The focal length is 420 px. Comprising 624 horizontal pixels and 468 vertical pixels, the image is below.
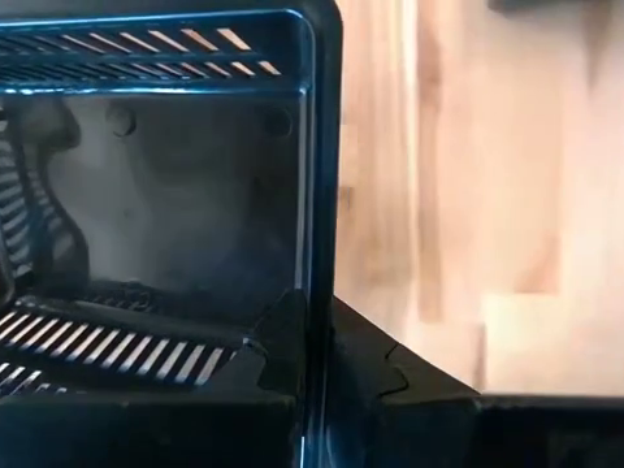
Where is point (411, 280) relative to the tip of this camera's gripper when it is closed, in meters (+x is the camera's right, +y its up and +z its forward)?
(0.069, -0.013, 0.195)

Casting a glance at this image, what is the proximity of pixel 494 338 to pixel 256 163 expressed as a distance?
0.702ft

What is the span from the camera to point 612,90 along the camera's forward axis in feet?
0.92

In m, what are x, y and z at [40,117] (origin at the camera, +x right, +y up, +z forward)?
(-0.136, 0.059, 0.200)

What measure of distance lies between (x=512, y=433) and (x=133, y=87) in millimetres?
200

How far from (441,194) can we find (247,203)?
0.529 feet

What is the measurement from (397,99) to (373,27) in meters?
0.05

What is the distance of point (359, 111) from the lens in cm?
30.6

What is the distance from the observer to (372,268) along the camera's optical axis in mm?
309

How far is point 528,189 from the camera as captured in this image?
291 millimetres

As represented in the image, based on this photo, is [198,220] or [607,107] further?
[607,107]

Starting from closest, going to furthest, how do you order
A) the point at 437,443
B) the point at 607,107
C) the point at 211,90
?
the point at 437,443, the point at 211,90, the point at 607,107

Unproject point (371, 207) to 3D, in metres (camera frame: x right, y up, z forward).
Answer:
(0.042, 0.019, 0.307)

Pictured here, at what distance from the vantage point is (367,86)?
0.30 metres

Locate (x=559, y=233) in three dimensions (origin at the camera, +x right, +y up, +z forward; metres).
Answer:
(0.162, 0.000, 0.289)

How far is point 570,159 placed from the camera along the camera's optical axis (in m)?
0.29

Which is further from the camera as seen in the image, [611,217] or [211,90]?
[611,217]

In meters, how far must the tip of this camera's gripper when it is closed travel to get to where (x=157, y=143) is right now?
0.13

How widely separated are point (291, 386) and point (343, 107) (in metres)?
0.27

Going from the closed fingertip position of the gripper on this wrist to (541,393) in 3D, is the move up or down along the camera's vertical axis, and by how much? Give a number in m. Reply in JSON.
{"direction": "down", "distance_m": 0.088}

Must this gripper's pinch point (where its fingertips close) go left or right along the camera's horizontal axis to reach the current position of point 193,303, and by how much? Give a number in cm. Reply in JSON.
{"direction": "left", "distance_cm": 6.1}

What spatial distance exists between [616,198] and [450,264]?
10.9 cm

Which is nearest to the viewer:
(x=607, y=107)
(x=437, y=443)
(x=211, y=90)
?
(x=437, y=443)

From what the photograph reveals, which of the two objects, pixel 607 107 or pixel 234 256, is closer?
pixel 234 256

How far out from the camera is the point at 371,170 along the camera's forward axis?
306mm

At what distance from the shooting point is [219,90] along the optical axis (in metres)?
0.18

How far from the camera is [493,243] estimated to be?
29.6cm
